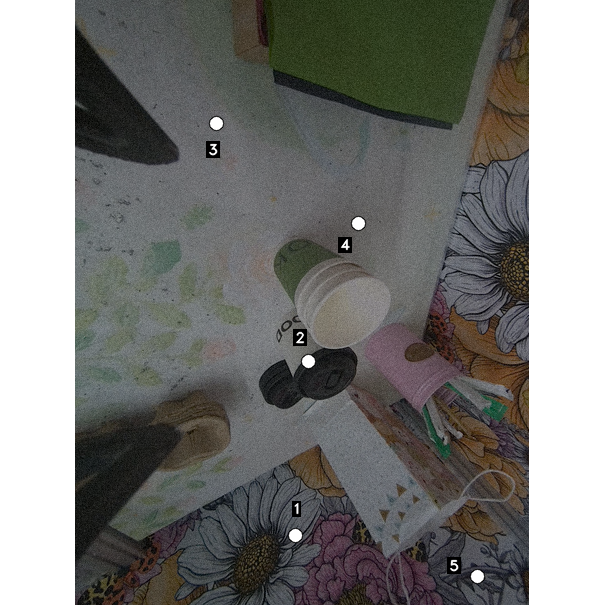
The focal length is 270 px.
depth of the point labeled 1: 65.4 cm
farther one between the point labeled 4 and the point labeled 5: the point labeled 5
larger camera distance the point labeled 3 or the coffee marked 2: the coffee marked 2
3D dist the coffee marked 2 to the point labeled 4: 21.0 cm
